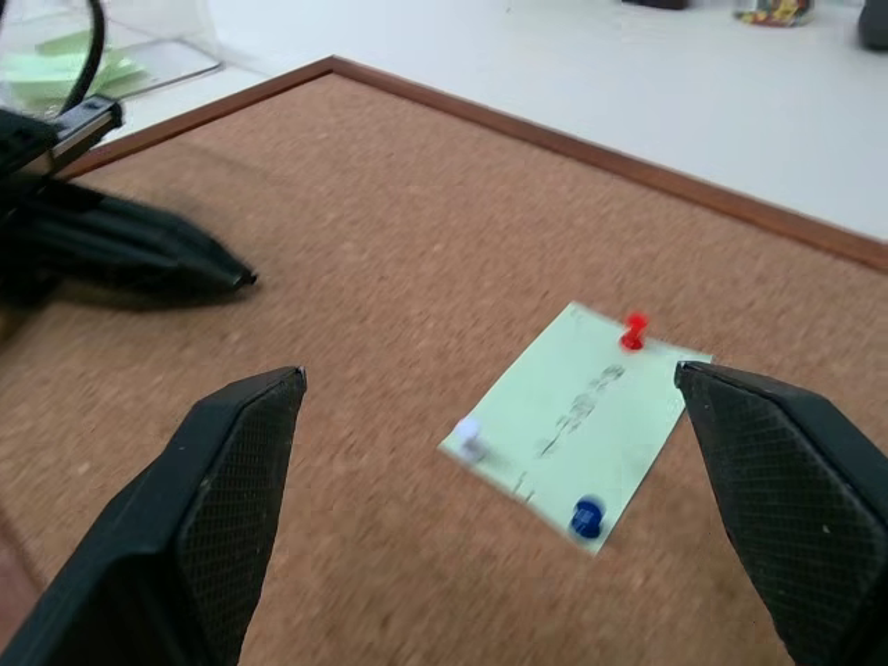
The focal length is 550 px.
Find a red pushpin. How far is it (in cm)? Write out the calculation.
Location: (633, 329)
Edge pixels: (631, 349), (637, 312)
Span in pixels = √((637 - 631)² + (349 - 312)²) = 37 px
Actual span ≈ 1.3 cm
Depth = focal length · actual span / span in pixels = 550 · 1.3 / 37 = 19.3 cm
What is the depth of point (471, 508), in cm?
14.3
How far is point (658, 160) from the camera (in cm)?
28.5
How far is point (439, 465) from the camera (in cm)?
15.3
